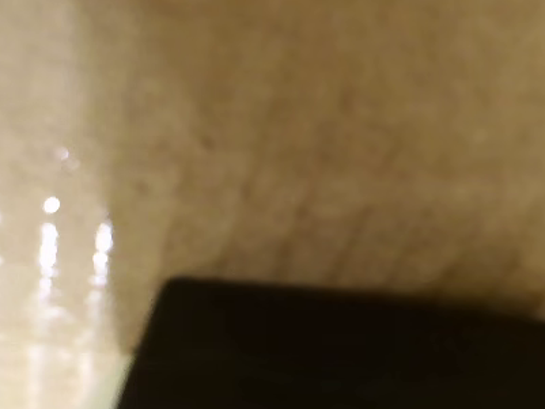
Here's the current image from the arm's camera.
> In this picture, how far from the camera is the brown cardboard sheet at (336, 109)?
0.09 metres
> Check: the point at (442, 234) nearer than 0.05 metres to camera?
no
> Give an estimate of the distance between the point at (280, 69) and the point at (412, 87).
0.01 metres
